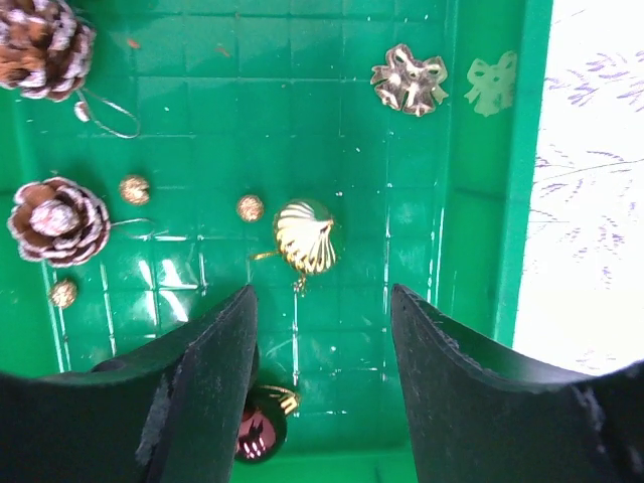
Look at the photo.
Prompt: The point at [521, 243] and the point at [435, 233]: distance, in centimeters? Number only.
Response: 6.1

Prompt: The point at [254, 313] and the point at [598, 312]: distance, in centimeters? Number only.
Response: 22.2

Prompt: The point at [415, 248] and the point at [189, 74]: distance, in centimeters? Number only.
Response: 14.8

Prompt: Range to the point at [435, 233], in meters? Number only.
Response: 0.221

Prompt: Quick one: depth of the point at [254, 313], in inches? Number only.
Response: 5.6

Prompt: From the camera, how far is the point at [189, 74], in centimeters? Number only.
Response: 19.3

